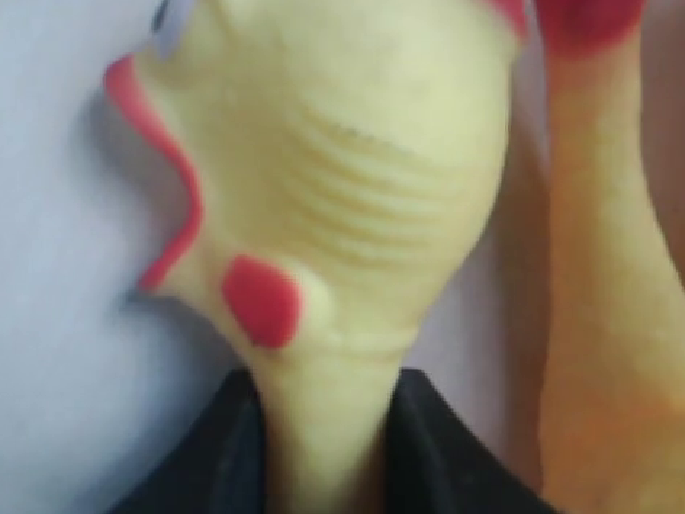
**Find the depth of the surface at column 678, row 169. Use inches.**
Looks like 5.9 inches.

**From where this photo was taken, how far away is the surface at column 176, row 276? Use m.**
It's about 0.100 meters away.

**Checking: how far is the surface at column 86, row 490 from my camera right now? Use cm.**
12.3 centimeters from the camera.

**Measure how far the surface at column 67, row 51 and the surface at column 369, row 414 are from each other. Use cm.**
They're about 7.1 centimeters apart.

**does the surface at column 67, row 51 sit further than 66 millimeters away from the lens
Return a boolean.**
true

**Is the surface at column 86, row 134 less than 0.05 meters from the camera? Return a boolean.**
false

